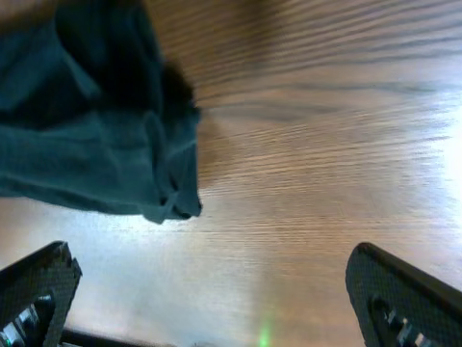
Looking at this frame, should the TCP go left to align with the cloth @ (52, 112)? Write 1 for yes and 0 for no.
=> 1
How far ahead along the tool axis is the cloth from the TCP?
=> Looks like 0.11 metres.
